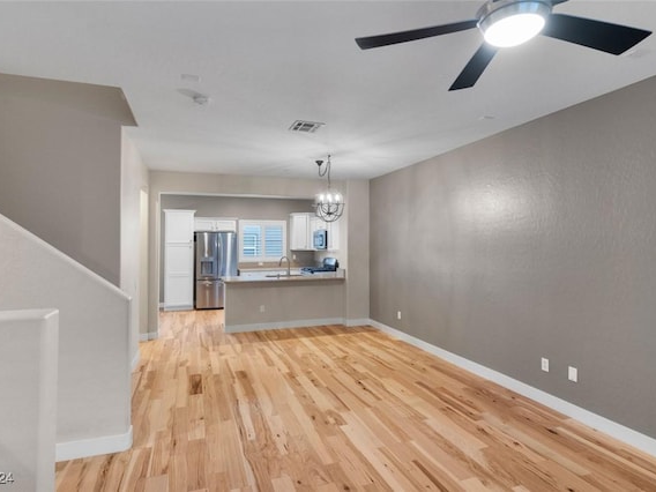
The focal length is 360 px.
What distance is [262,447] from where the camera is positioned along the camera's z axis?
256cm

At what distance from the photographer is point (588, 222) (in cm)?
301

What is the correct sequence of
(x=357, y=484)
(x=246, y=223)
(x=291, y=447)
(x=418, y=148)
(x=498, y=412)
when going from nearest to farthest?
1. (x=357, y=484)
2. (x=291, y=447)
3. (x=498, y=412)
4. (x=418, y=148)
5. (x=246, y=223)

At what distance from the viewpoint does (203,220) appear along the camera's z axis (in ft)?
27.0

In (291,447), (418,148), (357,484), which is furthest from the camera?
(418,148)

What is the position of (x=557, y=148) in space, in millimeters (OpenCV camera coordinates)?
(2040, -871, 3260)

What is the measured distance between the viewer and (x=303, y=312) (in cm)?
635

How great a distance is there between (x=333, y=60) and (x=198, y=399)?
3.10 meters

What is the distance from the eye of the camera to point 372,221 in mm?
6354

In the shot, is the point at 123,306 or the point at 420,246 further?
the point at 420,246

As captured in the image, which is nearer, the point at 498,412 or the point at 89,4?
the point at 89,4

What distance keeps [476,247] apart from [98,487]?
3.95m

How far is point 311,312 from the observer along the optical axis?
21.0 feet

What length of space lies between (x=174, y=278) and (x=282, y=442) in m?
6.08

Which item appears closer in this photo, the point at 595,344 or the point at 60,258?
the point at 60,258

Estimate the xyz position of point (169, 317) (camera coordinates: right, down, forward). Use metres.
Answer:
(-3.20, 1.43, 7.13)

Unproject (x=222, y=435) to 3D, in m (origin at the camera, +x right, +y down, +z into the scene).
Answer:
(-0.81, 1.44, 2.70)

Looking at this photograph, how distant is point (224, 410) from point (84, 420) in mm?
1065

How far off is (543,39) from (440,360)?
360cm

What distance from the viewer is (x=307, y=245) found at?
8754mm

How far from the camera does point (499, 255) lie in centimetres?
385

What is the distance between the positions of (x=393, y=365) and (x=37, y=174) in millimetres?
4205

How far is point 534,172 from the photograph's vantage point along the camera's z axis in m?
3.47
